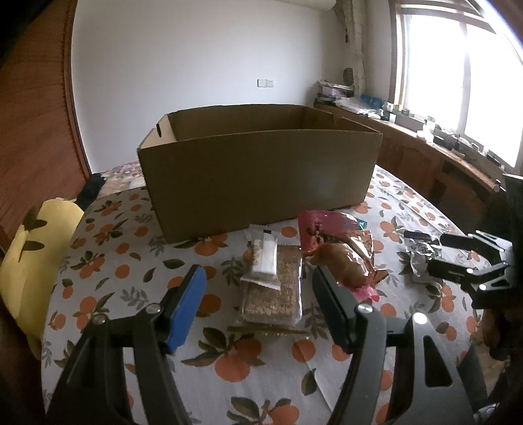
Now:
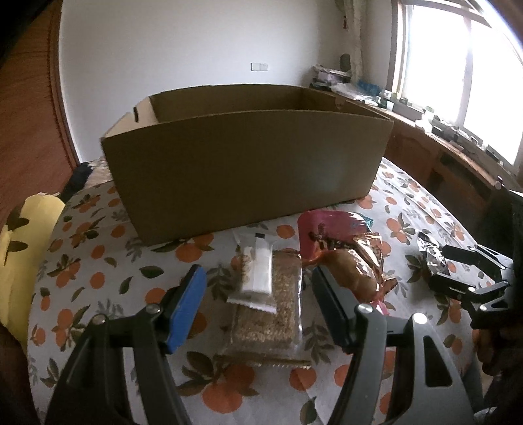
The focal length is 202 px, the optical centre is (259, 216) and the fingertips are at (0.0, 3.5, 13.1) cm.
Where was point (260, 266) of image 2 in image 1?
[267, 253]
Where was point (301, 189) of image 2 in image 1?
[302, 196]
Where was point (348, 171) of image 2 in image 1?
[343, 180]
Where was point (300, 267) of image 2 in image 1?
[300, 257]
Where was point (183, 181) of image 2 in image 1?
[205, 188]
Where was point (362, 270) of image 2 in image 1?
[353, 258]
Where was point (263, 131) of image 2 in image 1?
[269, 149]
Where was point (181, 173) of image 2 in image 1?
[203, 181]
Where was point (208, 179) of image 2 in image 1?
[225, 186]
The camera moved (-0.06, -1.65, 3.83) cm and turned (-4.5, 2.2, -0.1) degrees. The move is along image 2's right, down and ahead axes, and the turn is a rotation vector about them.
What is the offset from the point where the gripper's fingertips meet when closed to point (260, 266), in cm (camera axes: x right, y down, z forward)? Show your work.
In image 1: (267, 253)
Lens distortion: small
Without the rotation = (267, 253) rotated by (4.5, -2.2, 0.1) degrees = (259, 237)
Disparity in y = 237 - 266 = -29 px
Pixels from centre = 237 - 216 = 21 px
Depth = (focal length * move down - pixels from centre * move ahead) / disparity = (202 * (-1.65) - 21 * 3.83) / (-29) = (-333.3 - 80.43) / (-29) = -413.73 / (-29) = 14.3 cm
Right of the camera = (x - centre x) * depth / focal length = (260 - 259) * 14.3 / 202 = 0.1 cm
Down from the camera = (y - centre y) * depth / focal length = (266 - 216) * 14.3 / 202 = 3.5 cm
Offset = (right, down, depth) - fingertips = (0.1, 3.5, 14.3) - (0.0, 3.5, 13.1) = (0.1, 0.0, 1.2) cm
Would closing now pinch that exact spot? maybe
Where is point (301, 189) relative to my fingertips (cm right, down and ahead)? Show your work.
In image 1: (302, 196)
Lens distortion: small
Without the rotation = (302, 196) rotated by (4.5, -2.2, 0.1) degrees = (294, 180)
Disparity in y = 180 - 189 = -9 px, too small to triangulate
Estimated depth: about 21.2 cm
Right of the camera = (x - centre x) * depth / focal length = (301 - 259) * 21.2 / 202 = 4.4 cm
Down from the camera = (y - centre y) * depth / focal length = (189 - 216) * 21.2 / 202 = -2.8 cm
Offset = (right, down, depth) - fingertips = (4.4, -2.8, 21.2) - (0.0, 3.5, 13.1) = (4.4, -6.3, 8.1) cm
Would closing now pinch that exact spot? no
